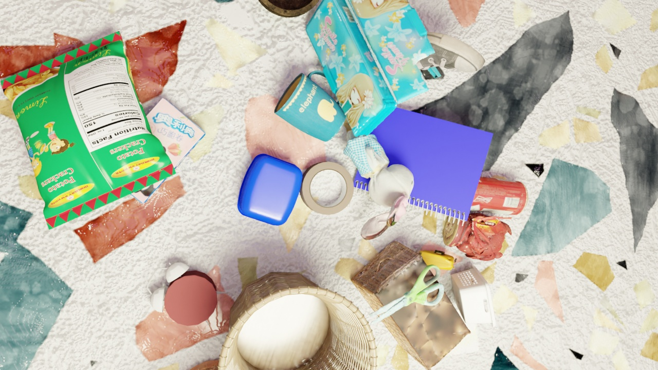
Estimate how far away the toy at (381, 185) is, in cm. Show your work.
Edges: (348, 131), (370, 239)
Real size ≈ 19.1 cm
Size in the image = √((370 - 348)² + (239 - 131)²) = 110 px
Focal length ≈ 470 px
Distance = focal length · real size / size in the image = 470 · 19.1 / 110 = 81.6 cm
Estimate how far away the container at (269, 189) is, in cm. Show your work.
Edges: (280, 159), (258, 220)
Real size ≈ 11.1 cm
Size in the image = √((280 - 258)² + (220 - 159)²) = 65 px
Distance = focal length · real size / size in the image = 470 · 11.1 / 65 = 80.3 cm
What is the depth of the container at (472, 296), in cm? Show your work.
Edges: (466, 269), (480, 323)
Real size ≈ 10.3 cm
Size in the image = √((480 - 466)² + (323 - 269)²) = 56 px
Distance = focal length · real size / size in the image = 470 · 10.3 / 56 = 86.4 cm
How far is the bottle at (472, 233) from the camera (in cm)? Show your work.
Edges: (442, 233), (511, 233)
Real size ≈ 12.9 cm
Size in the image = 511 - 442 = 69 px
Distance = focal length · real size / size in the image = 470 · 12.9 / 69 = 87.9 cm
